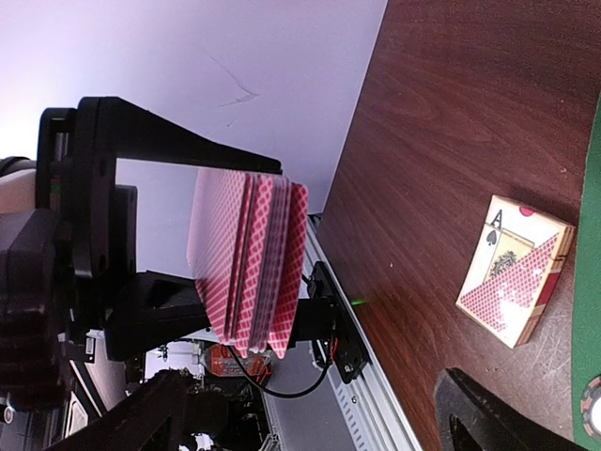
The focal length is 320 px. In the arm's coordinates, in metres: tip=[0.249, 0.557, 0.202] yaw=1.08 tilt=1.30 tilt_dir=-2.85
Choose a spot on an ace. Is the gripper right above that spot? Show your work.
Ace: at (516, 282)
Where the gripper would land: (565, 334)
Offset right in the image ≈ -0.023 m
Offset up in the image ≈ 0.041 m
Image right, in the arm's axes = (cos(yaw), sin(yaw)) = (cos(1.08), sin(1.08)) = (0.471, 0.882)
Image up, in the arm's axes = (-sin(yaw), cos(yaw)) = (-0.882, 0.471)
Move = offset right × image right + offset up × image up = -0.023 × (0.471, 0.882) + 0.041 × (-0.882, 0.471) = (-0.047, -0.001) m
New position = tip + move = (0.249, 0.557) + (-0.047, -0.001) = (0.202, 0.556) m
Distance to move = √((-0.047)² + (-0.001)²) = 0.047 m
Lined up (within 0.02 m)? 0.047 ≥ 0.02, so no
